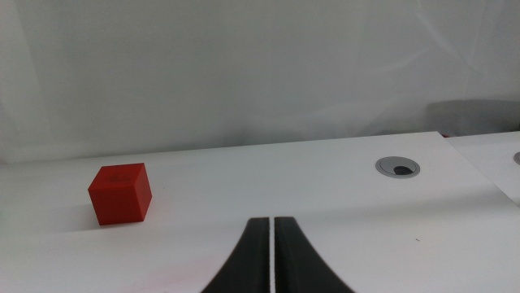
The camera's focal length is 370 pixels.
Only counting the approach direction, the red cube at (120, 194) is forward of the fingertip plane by 0.26 meters.
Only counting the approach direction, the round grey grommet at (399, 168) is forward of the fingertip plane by 0.36 meters.
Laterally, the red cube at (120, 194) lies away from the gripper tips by 0.16 meters left.
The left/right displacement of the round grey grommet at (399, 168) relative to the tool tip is 0.18 meters right.
